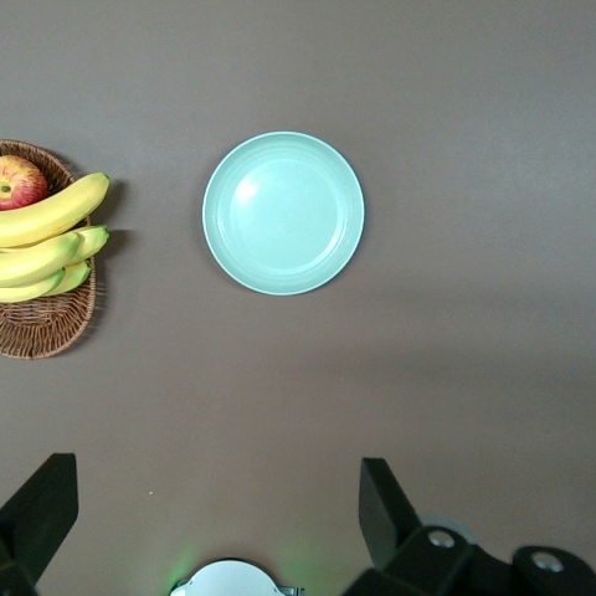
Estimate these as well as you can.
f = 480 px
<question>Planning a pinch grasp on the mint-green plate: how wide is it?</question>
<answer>~7.8in</answer>
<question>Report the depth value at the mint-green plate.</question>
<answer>~24.0in</answer>
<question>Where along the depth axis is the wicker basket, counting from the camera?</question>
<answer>~25.8in</answer>
